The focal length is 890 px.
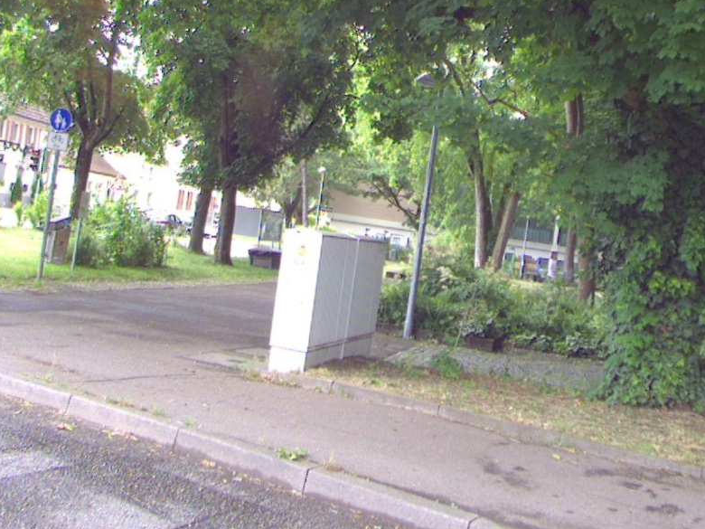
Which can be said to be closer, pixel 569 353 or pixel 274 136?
pixel 569 353

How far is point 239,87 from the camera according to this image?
24.4 m

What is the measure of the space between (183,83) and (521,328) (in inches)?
466

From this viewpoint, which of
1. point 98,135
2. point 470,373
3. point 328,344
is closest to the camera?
point 328,344

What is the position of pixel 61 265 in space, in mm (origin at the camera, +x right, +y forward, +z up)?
(-5135, 15779, -11)

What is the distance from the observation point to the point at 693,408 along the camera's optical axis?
27.9ft

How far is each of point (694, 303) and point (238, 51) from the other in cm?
1728

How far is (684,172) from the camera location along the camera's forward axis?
8367 mm

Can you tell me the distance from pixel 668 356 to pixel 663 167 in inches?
71.8

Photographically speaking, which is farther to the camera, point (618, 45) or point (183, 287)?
point (183, 287)

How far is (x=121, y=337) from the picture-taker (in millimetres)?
9964

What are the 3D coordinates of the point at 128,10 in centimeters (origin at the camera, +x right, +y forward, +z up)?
(-625, 2462, 682)

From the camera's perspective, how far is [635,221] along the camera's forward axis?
8.59 meters

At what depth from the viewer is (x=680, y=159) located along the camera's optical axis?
8383mm

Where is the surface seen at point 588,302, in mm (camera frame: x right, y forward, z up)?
(6057, 22832, -930)

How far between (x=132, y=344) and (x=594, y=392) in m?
5.07

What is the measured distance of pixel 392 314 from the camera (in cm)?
1509

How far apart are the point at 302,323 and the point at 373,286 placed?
1.93 m

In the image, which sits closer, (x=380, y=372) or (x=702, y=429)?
(x=702, y=429)

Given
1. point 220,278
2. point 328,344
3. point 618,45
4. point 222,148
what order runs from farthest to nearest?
point 222,148
point 220,278
point 328,344
point 618,45

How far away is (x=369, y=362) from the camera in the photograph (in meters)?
9.77

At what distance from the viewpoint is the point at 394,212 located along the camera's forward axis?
71.7 meters

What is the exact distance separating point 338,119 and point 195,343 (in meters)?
18.7
